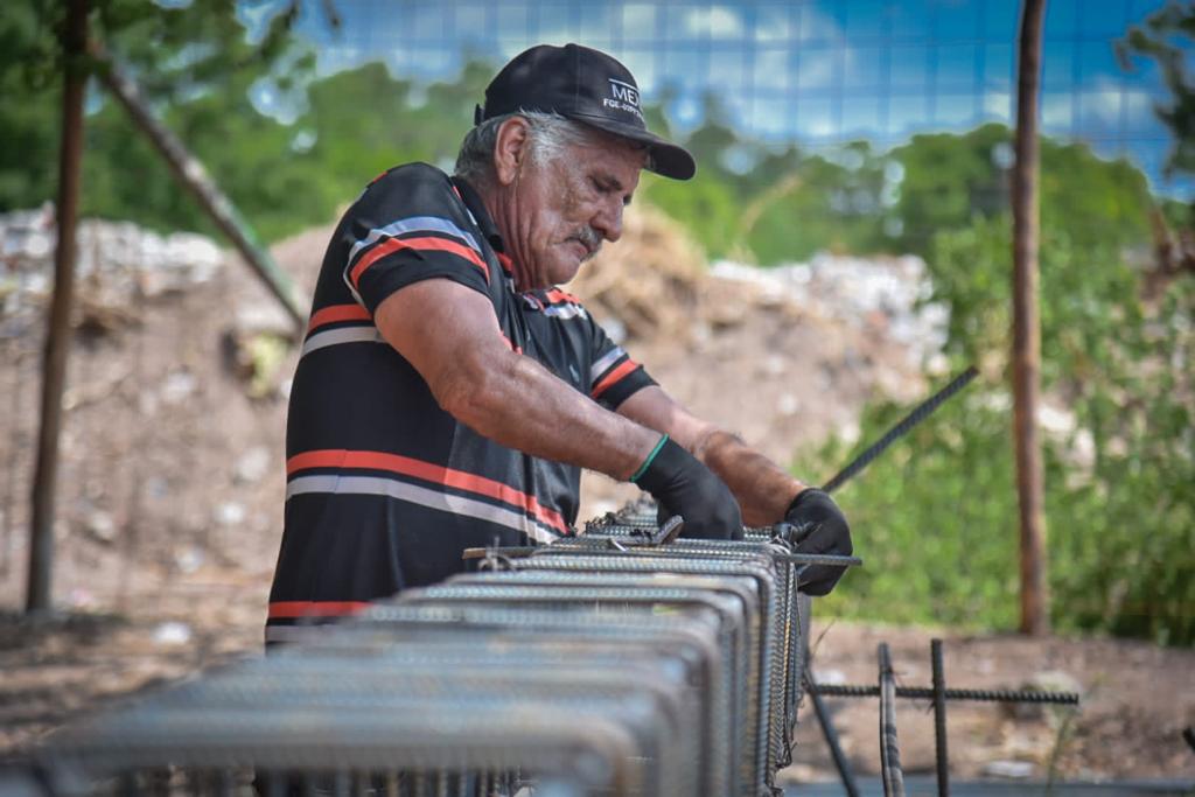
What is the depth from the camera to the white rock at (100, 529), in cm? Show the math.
Opposite edges: (101, 510), (101, 543)
Physical size across the line of sight ≈ 21.0 cm
Apparent size = 543 - 510 = 33 px
Focal length ≈ 1510 px
Distance = focal length × physical size / apparent size = 1510 × 21.0 / 33 = 960.9 cm
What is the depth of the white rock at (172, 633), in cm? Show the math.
Opposite edges: (152, 633), (191, 633)
Physical size across the line of sight ≈ 19.3 cm
Apparent size = 191 - 152 = 39 px
Distance = focal length × physical size / apparent size = 1510 × 19.3 / 39 = 747.3 cm
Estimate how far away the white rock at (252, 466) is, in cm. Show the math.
Opposite edges: (234, 465), (270, 465)
Physical size across the line of sight ≈ 23.6 cm
Apparent size = 270 - 234 = 36 px
Distance = focal length × physical size / apparent size = 1510 × 23.6 / 36 = 989.9 cm
